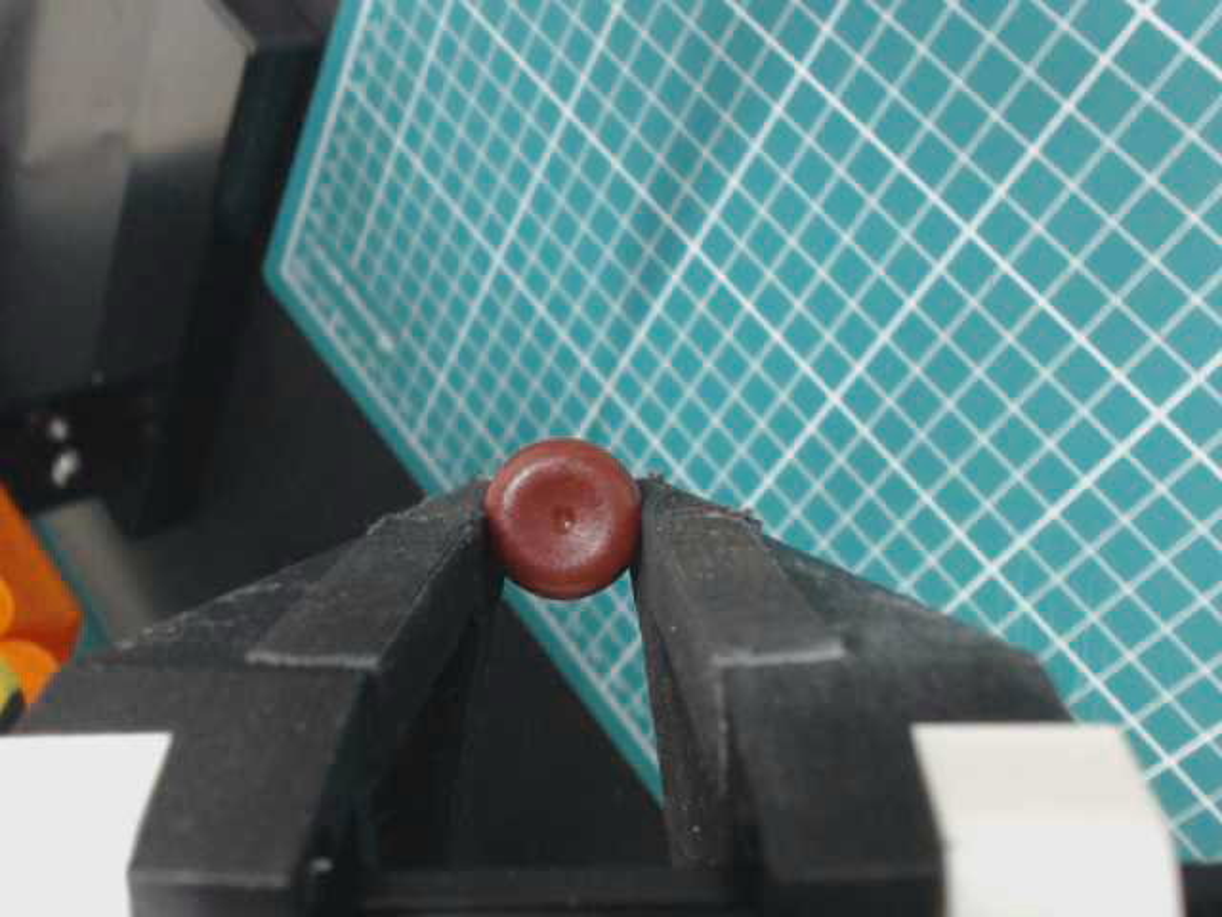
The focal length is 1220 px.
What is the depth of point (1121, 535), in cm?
23.4
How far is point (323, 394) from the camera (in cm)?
43.0
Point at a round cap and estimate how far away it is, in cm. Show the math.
Location: (564, 518)
Opposite edges: (544, 442), (591, 594)
Span in the image = √((591 − 544)² + (594 − 442)²) = 159 px
Actual span ≈ 1.8 cm
Depth = focal length × actual span ÷ span in the image = 1220 × 1.8 ÷ 159 = 13.8 cm
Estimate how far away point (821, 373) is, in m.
0.273
